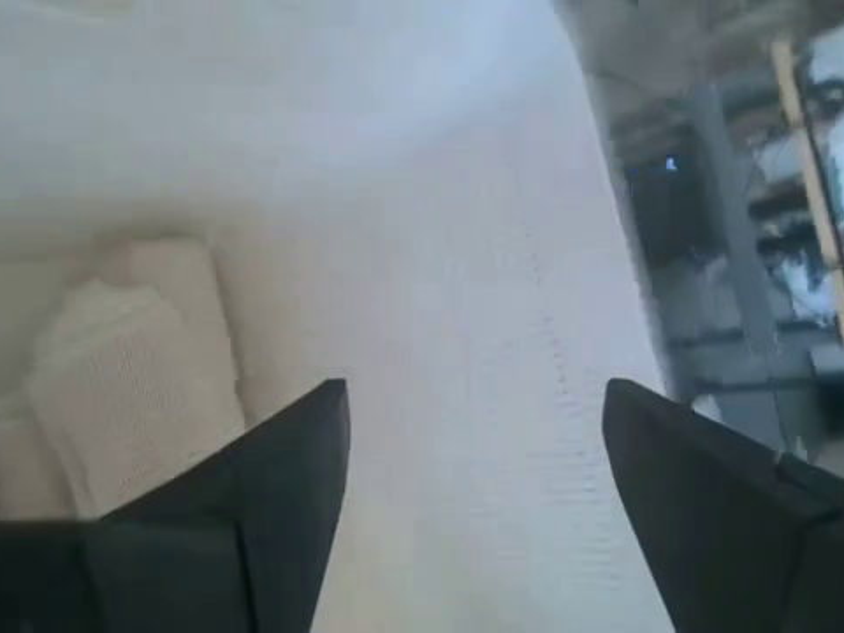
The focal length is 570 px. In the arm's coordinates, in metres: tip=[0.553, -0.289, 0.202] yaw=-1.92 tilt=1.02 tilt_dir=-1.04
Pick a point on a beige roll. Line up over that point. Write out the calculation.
Beige roll: at (115, 391)
Where the gripper would land: (130, 463)
Error right in the image ≈ -0.011 m
Error up in the image ≈ 0.027 m
Image right, in the arm's axes = (cos(yaw), sin(yaw)) = (cos(-1.92), sin(-1.92)) = (-0.342, -0.940)
Image up, in the arm's axes = (-sin(yaw), cos(yaw)) = (0.940, -0.342)
Move = error right × image right + error up × image up = -0.011 × (-0.342, -0.940) + 0.027 × (0.940, -0.342) = (0.029, 0.001) m
Target = tip + move = (0.553, -0.289) + (0.029, 0.001) = (0.582, -0.288) m
Distance to move = √(0.029² + 0.001²) = 0.029 m
Lined up to begin with (within 0.02 m)? 0.029 ≥ 0.02, so no
